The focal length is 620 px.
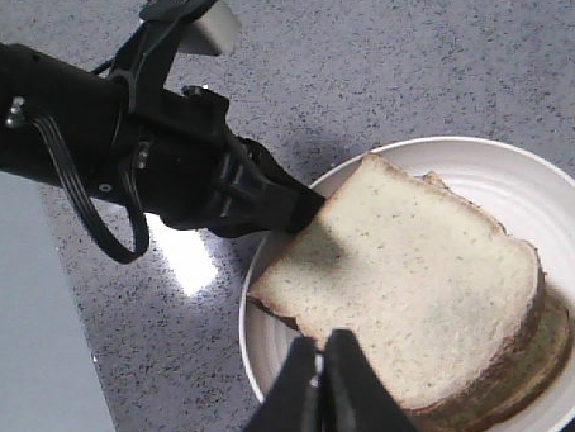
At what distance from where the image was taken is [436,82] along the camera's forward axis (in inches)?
17.35

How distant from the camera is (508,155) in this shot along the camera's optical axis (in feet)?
1.16

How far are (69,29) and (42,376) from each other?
978 mm

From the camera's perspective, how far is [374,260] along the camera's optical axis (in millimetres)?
316

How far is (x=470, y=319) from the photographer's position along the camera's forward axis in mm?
279

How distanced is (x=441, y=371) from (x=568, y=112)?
202 mm

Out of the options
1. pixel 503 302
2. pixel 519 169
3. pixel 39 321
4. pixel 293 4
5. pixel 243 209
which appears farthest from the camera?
pixel 39 321

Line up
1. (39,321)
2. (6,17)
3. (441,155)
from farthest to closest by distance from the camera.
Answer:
(39,321), (6,17), (441,155)

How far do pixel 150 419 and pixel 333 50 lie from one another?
312mm

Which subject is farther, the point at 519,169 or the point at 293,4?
the point at 293,4

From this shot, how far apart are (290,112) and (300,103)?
0.01 m

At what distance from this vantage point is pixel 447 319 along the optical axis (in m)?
0.28

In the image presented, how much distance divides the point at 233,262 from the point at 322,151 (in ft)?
0.34

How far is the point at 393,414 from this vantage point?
8.3 cm

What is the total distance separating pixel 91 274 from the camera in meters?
0.46

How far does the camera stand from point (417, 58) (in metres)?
0.46

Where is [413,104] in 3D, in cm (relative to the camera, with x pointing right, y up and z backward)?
(8.9, 7.9, -43.6)

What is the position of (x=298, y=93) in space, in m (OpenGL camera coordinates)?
(0.009, 0.097, -0.491)

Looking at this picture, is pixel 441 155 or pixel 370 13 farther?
pixel 370 13

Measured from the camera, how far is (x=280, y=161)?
1.483 ft

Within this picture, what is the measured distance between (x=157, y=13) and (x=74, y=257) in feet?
0.76

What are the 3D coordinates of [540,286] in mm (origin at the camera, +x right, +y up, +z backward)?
(113, -32, -274)

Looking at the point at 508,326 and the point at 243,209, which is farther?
the point at 243,209
